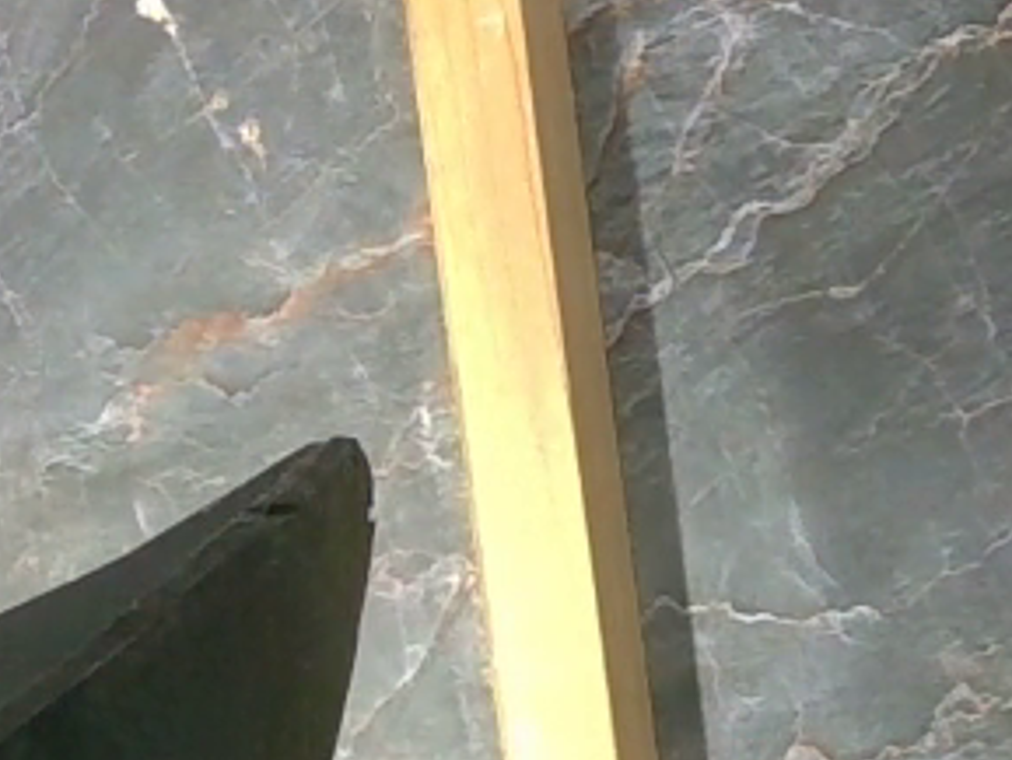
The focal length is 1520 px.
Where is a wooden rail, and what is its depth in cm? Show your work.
Position in the image: (516, 327)
Edges: (443, 300), (596, 281)
Span in the image = sqrt((596 - 443)^2 + (300 - 281)^2) = 154 px
True span: about 2.1 cm
Depth = focal length * true span / span in the image = 1520 * 2.1 / 154 = 20.7 cm
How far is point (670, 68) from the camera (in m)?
0.202
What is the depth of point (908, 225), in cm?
19.5
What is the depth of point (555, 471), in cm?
19.9
